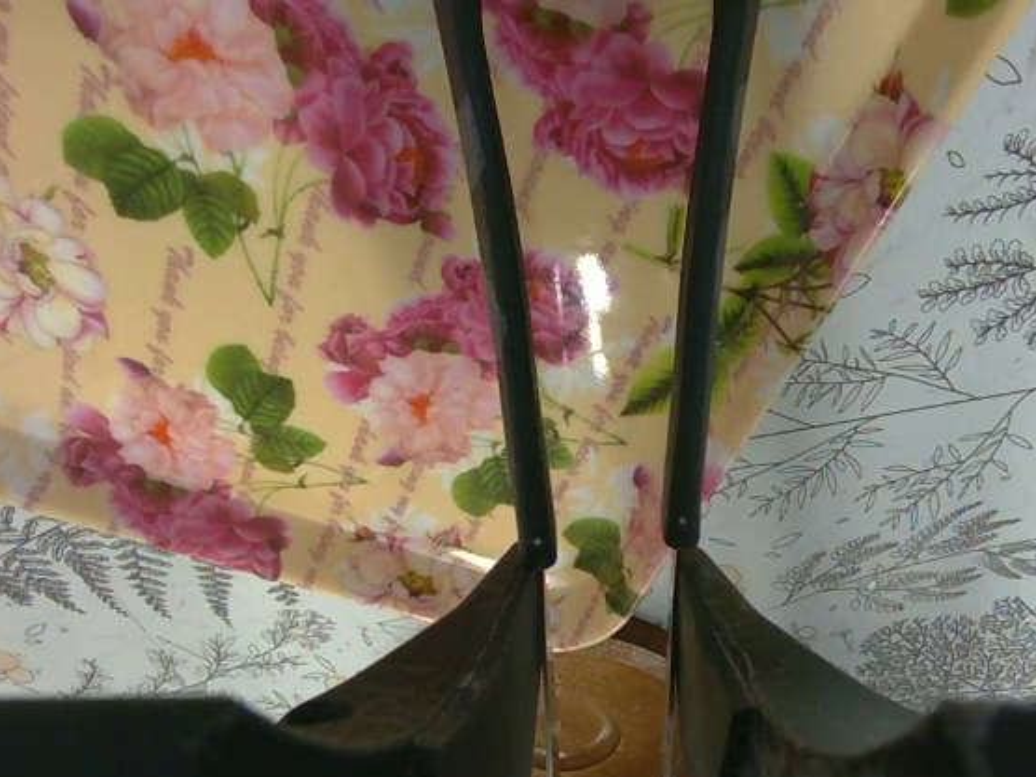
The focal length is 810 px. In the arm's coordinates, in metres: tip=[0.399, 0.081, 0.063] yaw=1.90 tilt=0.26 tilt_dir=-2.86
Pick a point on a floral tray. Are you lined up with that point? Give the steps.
Floral tray: at (153, 280)
Spot straight below the gripper: (608, 402)
Error right in the image ≈ -0.098 m
Error up in the image ≈ 0.034 m
Image right, in the arm's axes = (cos(yaw), sin(yaw)) = (cos(1.90), sin(1.90)) = (-0.323, 0.946)
Image up, in the arm's axes = (-sin(yaw), cos(yaw)) = (-0.946, -0.323)
Move = error right × image right + error up × image up = -0.098 × (-0.323, 0.946) + 0.034 × (-0.946, -0.323) = (-0.001, -0.104) m
New position = tip + move = (0.399, 0.081) + (-0.001, -0.104) = (0.398, -0.023) m
Distance to move = √((-0.001)² + (-0.104)²) = 0.104 m
Lined up (within 0.02 m)? 0.104 ≥ 0.02, so no
